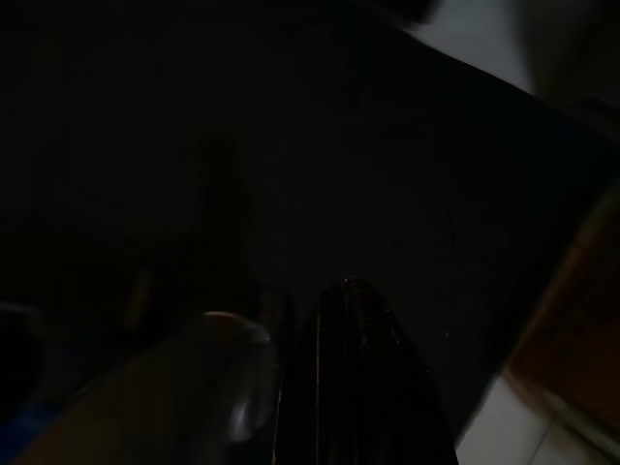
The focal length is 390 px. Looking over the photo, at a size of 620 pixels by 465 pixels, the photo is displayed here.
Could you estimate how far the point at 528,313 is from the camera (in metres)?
0.748

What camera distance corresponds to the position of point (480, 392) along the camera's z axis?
0.730m

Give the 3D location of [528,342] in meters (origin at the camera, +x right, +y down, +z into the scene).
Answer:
(0.413, 0.218, 0.721)

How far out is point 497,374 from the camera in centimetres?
73.2

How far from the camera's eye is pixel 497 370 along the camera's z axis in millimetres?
732

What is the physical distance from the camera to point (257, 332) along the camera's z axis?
323 millimetres

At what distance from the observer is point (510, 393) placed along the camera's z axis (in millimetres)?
727

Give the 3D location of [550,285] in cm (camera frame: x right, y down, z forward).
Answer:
(48.1, 11.7, 76.3)

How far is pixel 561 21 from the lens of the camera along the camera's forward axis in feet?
2.737

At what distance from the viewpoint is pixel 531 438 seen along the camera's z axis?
71.8cm

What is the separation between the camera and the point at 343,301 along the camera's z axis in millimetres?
90
